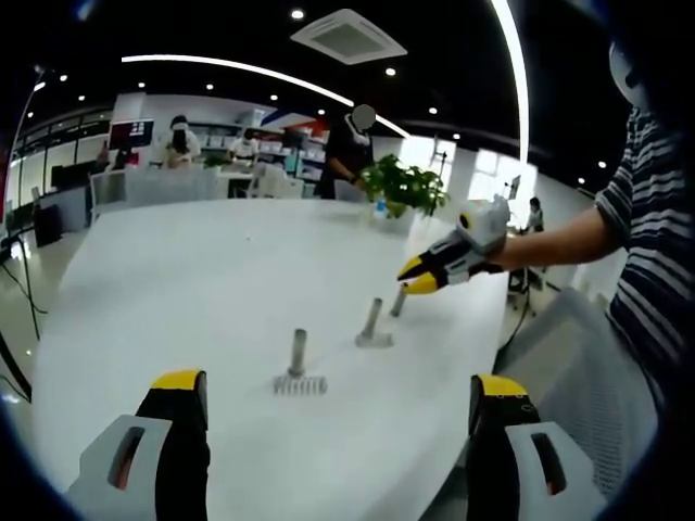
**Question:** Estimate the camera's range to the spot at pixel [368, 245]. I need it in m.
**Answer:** 0.706 m

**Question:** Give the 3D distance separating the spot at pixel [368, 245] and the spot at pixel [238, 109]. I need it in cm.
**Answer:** 512.7 cm

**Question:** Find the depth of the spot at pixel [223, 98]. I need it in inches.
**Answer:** 131.9 in

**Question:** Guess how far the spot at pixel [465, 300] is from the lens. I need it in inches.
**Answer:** 18.7 in

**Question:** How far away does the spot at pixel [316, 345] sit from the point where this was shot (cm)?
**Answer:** 26.9 cm

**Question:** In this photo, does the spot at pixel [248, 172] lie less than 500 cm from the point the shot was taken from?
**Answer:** Yes

